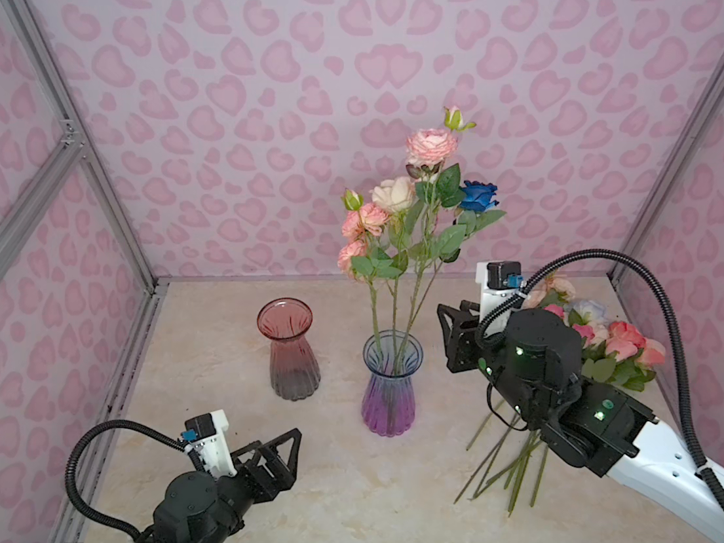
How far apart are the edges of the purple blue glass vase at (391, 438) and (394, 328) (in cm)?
23.7
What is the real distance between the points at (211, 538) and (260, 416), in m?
0.402
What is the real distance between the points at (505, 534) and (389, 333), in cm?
39.9
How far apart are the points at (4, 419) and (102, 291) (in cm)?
37.0
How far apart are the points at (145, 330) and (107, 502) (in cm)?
41.0
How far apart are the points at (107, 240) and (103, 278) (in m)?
0.087
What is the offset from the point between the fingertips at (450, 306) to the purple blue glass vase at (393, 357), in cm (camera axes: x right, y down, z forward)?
-6.8, 8.7, 17.7
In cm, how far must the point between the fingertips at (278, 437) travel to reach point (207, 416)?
12.8
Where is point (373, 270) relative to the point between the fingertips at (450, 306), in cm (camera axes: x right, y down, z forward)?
-10.7, -5.7, 6.8
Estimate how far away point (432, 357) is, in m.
1.074
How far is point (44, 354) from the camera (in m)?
0.885
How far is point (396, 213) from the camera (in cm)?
77.9
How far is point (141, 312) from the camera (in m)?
1.233
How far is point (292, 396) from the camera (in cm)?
99.5
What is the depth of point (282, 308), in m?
0.910
